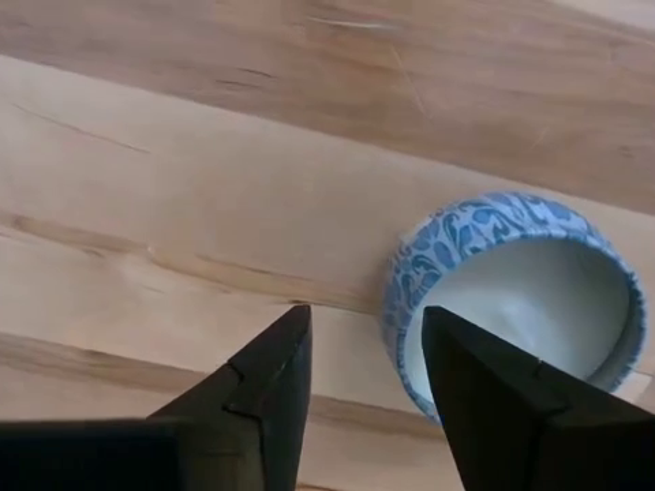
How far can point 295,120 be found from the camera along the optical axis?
119 mm

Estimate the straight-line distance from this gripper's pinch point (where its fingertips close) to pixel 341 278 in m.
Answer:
0.031

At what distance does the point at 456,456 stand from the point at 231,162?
9.1 cm

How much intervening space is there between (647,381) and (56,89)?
205 mm

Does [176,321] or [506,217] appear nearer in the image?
[506,217]

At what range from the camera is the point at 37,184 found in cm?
12.8

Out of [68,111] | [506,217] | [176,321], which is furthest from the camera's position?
[176,321]

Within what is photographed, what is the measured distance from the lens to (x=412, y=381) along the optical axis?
109 millimetres

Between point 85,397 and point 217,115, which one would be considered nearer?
point 217,115

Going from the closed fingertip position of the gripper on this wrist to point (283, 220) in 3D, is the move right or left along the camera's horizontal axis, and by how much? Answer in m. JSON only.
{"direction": "left", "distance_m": 0.025}

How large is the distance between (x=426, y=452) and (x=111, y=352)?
4.68 inches

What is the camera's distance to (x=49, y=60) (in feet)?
0.377

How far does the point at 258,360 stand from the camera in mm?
75

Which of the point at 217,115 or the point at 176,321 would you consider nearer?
the point at 217,115

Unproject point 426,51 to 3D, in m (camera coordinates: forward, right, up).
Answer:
(0.111, 0.025, 0.049)

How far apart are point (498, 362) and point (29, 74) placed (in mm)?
132

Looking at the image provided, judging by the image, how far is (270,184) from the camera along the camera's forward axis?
0.414ft

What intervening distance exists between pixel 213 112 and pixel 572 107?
0.095 m

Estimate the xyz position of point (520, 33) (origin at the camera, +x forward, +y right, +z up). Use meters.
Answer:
(0.109, 0.048, 0.053)

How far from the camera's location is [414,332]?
10.6cm

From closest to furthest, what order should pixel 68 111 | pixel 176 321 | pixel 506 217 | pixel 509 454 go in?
pixel 509 454
pixel 506 217
pixel 68 111
pixel 176 321

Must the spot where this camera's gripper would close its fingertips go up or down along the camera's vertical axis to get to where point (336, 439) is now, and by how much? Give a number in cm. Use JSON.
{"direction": "down", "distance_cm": 5.3}

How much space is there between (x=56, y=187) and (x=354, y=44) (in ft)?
0.306

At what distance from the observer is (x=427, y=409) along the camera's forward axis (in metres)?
0.112

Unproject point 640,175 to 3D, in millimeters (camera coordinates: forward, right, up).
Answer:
(122, 88, 20)

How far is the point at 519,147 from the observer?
120mm

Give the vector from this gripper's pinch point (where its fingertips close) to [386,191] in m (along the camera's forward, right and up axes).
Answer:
(0.017, 0.005, 0.034)
